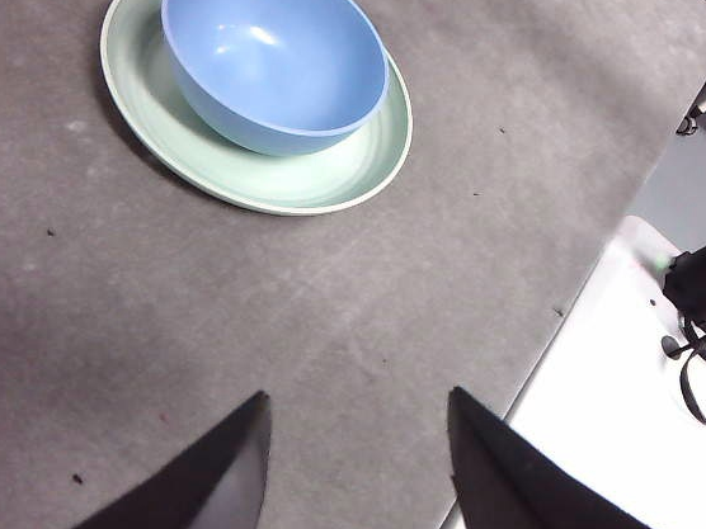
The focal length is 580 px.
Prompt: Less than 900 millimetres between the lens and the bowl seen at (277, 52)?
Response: yes

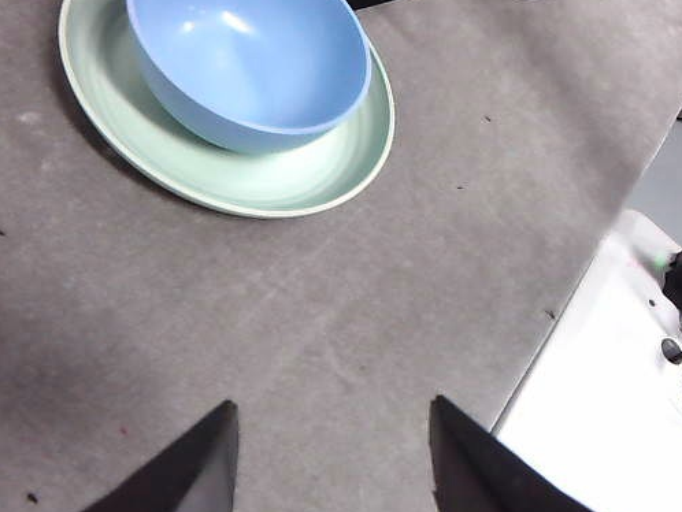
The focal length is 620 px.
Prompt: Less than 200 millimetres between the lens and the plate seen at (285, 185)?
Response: no

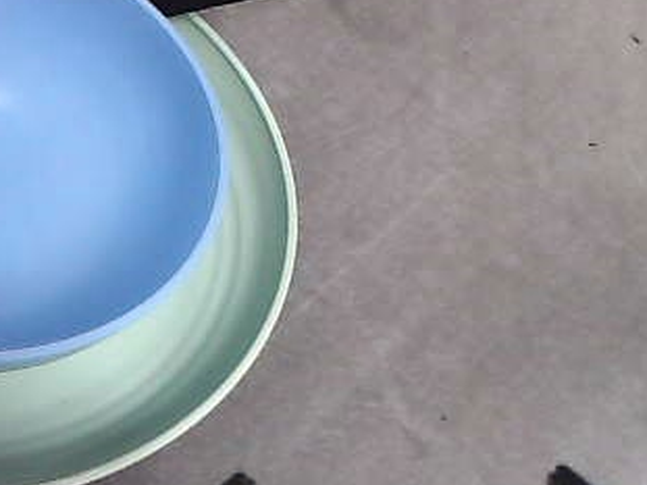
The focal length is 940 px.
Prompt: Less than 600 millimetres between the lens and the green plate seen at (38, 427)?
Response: yes

